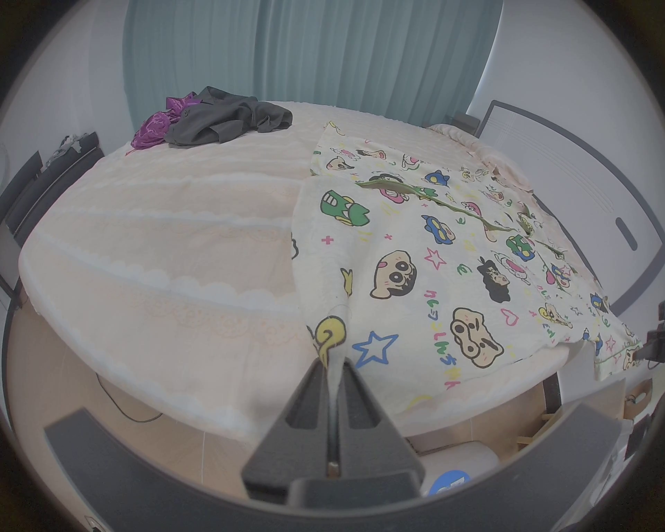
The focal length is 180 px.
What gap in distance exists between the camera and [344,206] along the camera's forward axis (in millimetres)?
155

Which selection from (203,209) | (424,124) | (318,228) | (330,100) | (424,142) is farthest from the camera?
(424,124)

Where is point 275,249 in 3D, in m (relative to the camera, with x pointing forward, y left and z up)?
(0.139, 0.045, 0.013)

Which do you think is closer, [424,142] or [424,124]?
[424,142]

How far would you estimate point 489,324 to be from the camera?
11.1 cm

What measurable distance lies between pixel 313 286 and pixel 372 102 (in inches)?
66.18

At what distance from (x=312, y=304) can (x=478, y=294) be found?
142 millimetres

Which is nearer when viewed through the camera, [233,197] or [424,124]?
[233,197]

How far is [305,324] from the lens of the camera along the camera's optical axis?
0.105 meters

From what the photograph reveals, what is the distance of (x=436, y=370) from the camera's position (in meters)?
0.089

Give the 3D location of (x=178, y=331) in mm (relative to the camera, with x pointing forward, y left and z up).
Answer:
(90, 99, -42)

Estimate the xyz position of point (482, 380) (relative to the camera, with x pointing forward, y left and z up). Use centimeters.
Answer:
(8.9, -10.6, -8.0)

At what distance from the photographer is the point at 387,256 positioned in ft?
0.446

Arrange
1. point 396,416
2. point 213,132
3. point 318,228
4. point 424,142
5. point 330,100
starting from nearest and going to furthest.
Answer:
point 396,416 < point 318,228 < point 213,132 < point 424,142 < point 330,100

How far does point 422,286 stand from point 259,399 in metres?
0.128

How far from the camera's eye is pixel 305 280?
0.109 m

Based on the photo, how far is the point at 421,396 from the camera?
0.082 metres

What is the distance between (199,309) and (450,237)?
0.234 meters

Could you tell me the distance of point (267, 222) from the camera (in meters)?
0.157

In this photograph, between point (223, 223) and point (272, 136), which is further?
point (272, 136)

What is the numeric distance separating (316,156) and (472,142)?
0.972 metres

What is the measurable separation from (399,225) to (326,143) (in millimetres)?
240

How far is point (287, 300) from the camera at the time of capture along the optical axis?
0.376 feet
